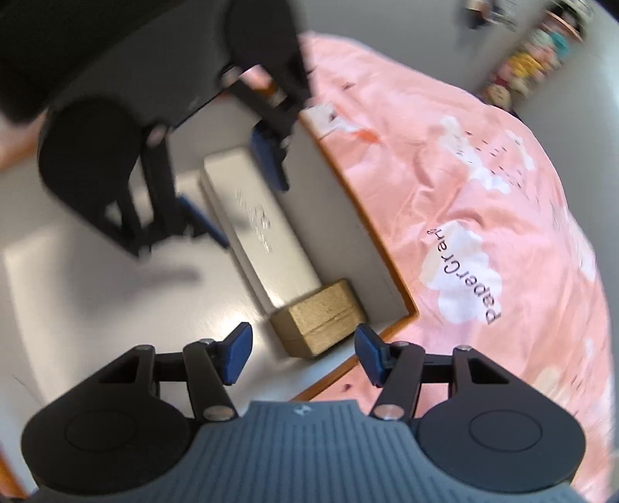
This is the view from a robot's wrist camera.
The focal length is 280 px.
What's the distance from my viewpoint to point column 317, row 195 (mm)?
259 mm.
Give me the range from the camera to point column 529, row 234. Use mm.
374 mm.
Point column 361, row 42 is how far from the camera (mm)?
1173 mm.
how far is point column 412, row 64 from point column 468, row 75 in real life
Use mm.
475 mm.
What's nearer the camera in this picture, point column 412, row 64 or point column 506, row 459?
Point column 506, row 459.
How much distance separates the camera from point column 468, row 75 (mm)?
1432 mm.
